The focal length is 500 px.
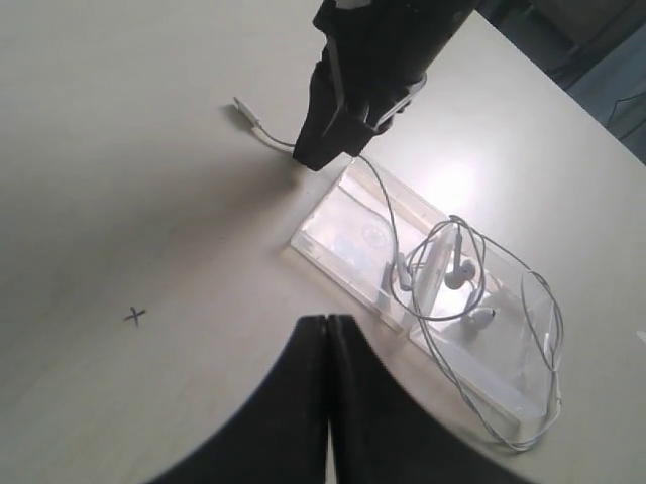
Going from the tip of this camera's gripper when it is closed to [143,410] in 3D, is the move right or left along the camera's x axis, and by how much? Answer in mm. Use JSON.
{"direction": "left", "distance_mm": 77}

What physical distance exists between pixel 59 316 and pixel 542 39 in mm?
3399

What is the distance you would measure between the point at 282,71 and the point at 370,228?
161 millimetres

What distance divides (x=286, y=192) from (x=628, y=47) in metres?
1.581

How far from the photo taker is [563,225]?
1.609 ft

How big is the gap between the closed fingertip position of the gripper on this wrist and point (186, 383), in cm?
13.1

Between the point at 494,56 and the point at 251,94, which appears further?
the point at 494,56

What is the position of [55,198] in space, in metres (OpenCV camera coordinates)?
(-0.133, -0.011, 0.250)

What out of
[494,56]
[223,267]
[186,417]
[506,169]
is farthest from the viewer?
[494,56]

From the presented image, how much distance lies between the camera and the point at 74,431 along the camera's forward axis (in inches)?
7.70

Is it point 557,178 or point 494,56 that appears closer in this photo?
point 557,178

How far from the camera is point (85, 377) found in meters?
0.209

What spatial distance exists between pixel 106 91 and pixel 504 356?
12.16 inches

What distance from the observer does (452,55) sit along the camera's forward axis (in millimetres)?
612

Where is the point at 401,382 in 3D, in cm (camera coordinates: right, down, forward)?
(4.6, 9.3, 28.5)

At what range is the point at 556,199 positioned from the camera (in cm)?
51.8

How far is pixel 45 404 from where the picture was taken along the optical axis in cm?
19.6

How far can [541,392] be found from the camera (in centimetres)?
33.1

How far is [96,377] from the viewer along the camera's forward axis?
211mm

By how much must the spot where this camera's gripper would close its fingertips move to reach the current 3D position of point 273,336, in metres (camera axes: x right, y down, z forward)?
(-0.027, 0.030, 0.142)

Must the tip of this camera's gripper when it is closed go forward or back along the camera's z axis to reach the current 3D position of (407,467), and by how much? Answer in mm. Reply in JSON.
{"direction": "back", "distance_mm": 59}

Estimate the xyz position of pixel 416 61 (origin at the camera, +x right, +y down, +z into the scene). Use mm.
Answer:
(44, -74, 234)

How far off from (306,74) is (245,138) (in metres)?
0.117

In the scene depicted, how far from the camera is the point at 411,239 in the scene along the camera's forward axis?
0.362 meters

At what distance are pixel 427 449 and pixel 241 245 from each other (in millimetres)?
231

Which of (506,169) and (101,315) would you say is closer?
(101,315)

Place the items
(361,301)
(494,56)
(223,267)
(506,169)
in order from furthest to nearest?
(494,56) → (506,169) → (361,301) → (223,267)
